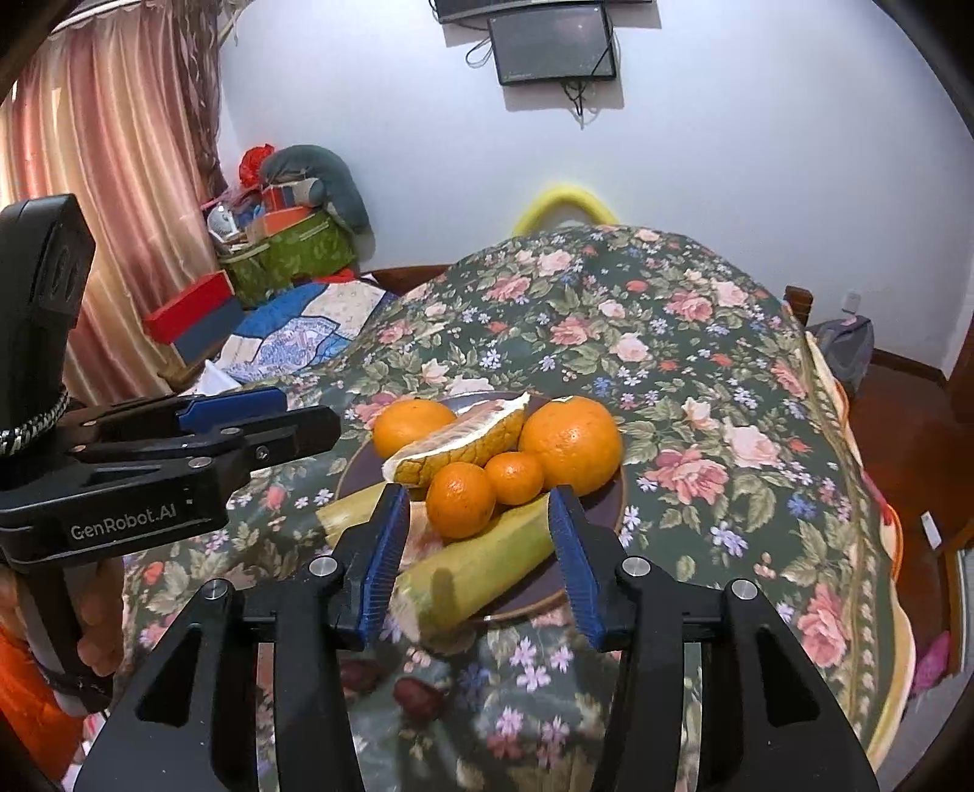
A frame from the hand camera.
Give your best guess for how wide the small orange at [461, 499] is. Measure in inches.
The span of the small orange at [461, 499] from edge to edge is 1.3 in.
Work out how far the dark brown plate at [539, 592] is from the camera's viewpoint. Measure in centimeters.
The range from the camera to the dark brown plate at [539, 592] is 17.7 cm.
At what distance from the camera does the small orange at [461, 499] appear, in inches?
The small orange at [461, 499] sits 6.7 in from the camera.
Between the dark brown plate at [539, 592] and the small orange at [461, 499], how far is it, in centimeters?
The actual distance between the small orange at [461, 499] and the dark brown plate at [539, 592] is close to 6.7 cm.
